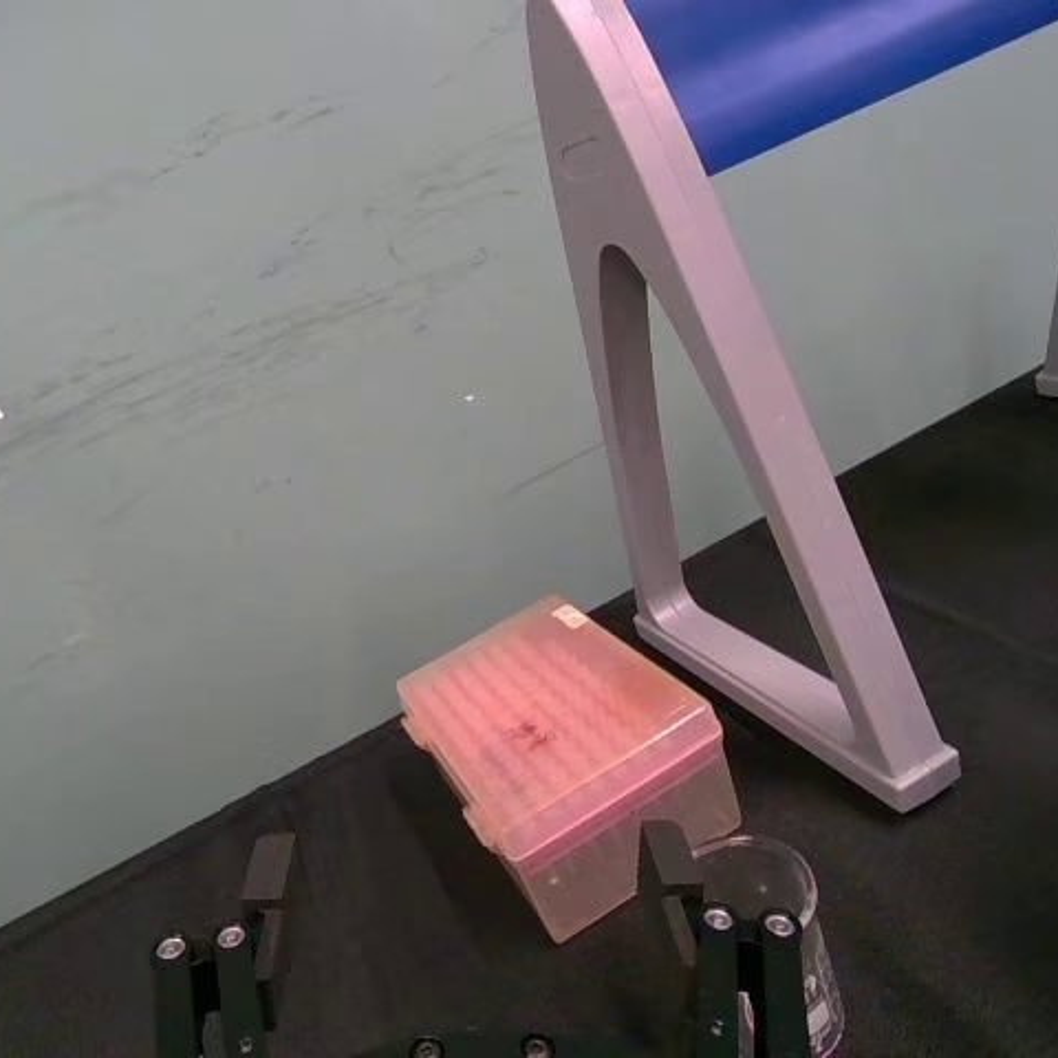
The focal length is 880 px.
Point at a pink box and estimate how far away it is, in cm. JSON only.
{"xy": [560, 737], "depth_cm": 28.5}
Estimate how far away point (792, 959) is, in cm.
14.0
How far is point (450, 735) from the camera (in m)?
0.313
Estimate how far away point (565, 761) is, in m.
0.273
